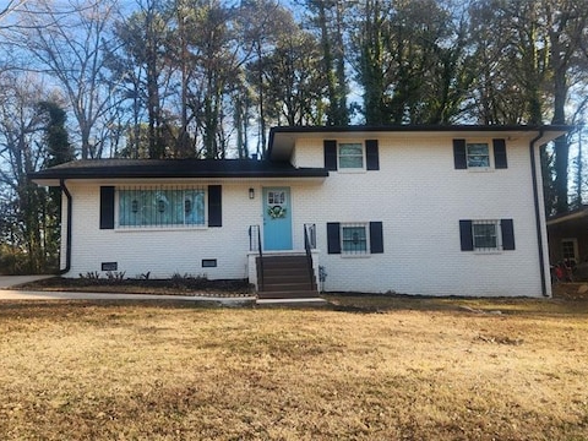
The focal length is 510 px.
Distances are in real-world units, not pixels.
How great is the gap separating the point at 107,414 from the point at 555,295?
49.1 feet

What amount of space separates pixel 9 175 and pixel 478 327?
1051 inches

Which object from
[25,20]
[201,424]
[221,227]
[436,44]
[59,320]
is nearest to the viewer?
[201,424]

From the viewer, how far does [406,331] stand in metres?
7.09

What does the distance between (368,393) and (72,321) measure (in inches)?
197

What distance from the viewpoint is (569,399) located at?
13.6 ft

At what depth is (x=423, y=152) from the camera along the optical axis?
50.5ft

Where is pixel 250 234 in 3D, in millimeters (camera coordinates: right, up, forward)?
(-1222, -396, 14468)

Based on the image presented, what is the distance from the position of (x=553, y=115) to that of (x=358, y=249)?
18.7 meters

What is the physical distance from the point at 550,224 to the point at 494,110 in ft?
24.8

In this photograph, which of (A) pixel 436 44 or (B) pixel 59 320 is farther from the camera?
(A) pixel 436 44

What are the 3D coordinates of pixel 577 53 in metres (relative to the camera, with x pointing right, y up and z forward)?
(14.29, 8.42, 25.57)

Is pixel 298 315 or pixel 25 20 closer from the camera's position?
pixel 298 315

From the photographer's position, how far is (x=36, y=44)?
2440 cm

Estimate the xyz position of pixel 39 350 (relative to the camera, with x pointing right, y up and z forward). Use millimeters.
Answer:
(-2745, -1409, 5586)

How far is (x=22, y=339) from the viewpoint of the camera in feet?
20.2

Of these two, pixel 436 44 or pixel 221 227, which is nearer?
pixel 221 227

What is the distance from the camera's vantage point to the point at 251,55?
2779 centimetres

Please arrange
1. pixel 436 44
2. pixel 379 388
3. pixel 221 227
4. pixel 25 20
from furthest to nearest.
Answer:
pixel 436 44, pixel 25 20, pixel 221 227, pixel 379 388

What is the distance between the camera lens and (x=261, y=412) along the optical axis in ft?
12.4

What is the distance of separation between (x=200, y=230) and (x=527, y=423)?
38.1ft

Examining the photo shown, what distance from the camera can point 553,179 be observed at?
28337mm

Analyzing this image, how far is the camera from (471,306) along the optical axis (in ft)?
36.7
